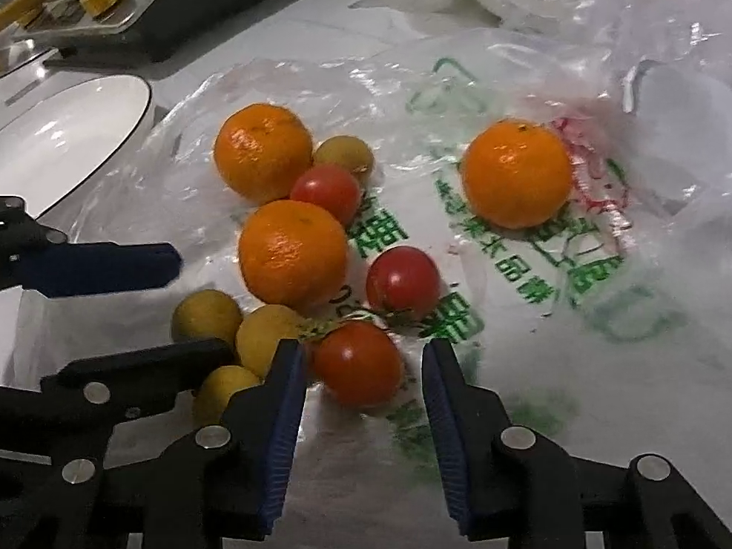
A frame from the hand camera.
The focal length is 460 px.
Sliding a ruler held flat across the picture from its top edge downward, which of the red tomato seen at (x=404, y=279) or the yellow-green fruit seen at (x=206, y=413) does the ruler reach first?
the red tomato
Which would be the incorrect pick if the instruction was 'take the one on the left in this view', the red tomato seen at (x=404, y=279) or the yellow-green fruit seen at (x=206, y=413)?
the red tomato
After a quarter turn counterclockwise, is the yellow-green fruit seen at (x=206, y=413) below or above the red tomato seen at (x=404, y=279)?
below
